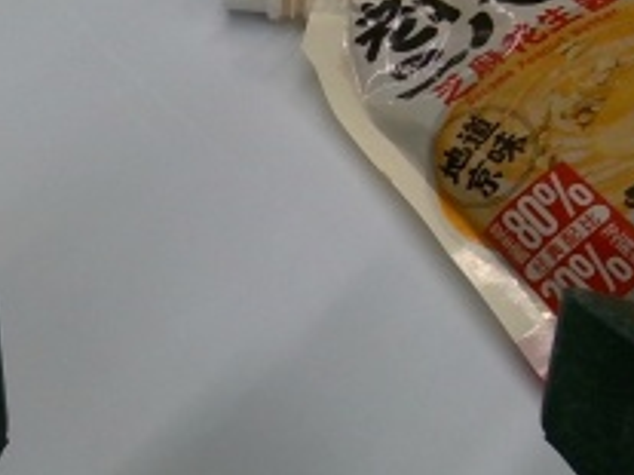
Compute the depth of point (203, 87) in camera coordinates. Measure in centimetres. 18.9
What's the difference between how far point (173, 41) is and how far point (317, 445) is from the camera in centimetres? 5.8
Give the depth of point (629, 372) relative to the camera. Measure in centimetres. 8.5
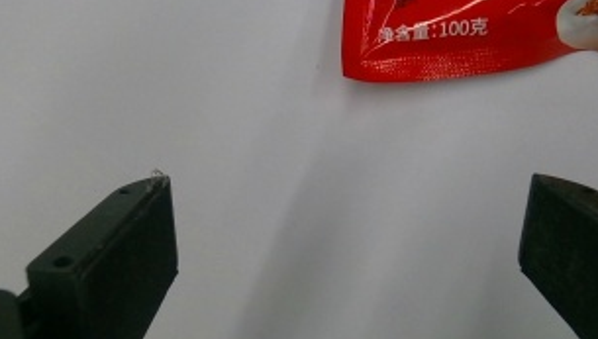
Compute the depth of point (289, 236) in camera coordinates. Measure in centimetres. 16.2
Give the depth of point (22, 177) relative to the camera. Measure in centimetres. 18.4
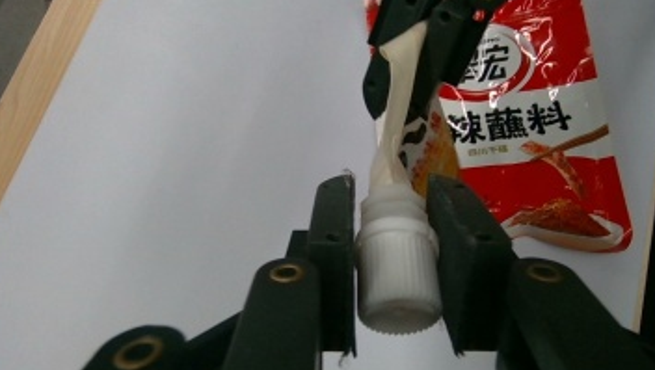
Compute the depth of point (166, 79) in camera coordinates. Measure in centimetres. 36.5
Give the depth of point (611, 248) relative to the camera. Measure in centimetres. 24.0
